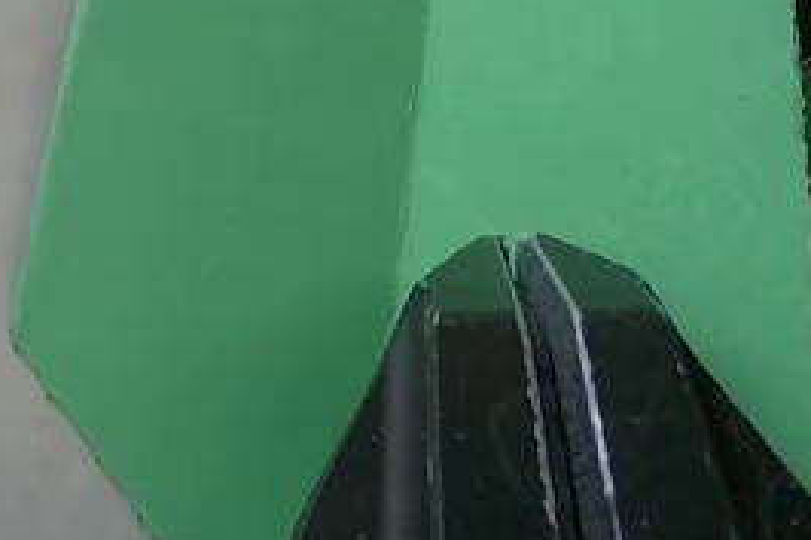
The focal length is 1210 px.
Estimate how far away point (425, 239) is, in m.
0.109
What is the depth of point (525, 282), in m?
0.091
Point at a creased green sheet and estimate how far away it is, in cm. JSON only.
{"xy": [403, 16], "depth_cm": 12.2}
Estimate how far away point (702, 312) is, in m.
0.098
